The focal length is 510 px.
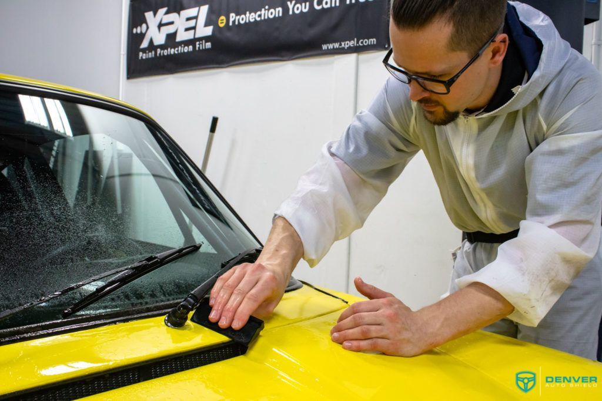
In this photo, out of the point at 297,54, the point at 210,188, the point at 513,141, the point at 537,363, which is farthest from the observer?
the point at 297,54

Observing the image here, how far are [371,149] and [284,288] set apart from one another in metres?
0.55

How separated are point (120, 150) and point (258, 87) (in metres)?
2.47

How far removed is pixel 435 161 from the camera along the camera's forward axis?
4.93ft

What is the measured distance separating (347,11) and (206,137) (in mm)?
1558

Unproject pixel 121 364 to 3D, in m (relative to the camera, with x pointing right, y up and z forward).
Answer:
(-0.28, -0.26, 0.80)

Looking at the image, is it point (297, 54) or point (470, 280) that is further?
point (297, 54)

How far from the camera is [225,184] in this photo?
4.02 metres

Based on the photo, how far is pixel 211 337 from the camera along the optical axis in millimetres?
953

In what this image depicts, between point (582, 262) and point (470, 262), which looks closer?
point (582, 262)

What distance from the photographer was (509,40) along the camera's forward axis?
1.26 metres

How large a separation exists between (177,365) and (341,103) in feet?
8.62

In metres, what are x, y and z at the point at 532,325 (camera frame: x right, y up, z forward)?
(0.51, -0.28, 1.14)

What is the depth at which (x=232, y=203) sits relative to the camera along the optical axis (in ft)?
13.1

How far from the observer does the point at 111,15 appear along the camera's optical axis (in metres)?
4.81

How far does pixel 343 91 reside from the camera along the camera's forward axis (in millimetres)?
3270

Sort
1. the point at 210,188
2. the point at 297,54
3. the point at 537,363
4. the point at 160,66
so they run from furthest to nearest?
the point at 160,66
the point at 297,54
the point at 210,188
the point at 537,363

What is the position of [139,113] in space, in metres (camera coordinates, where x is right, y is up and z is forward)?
(-0.48, 0.26, 1.52)

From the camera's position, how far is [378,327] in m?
1.02

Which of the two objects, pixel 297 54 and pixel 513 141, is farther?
pixel 297 54

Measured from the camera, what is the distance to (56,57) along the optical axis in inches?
206

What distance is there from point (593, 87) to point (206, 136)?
332cm

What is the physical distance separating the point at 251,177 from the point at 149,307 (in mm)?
2844
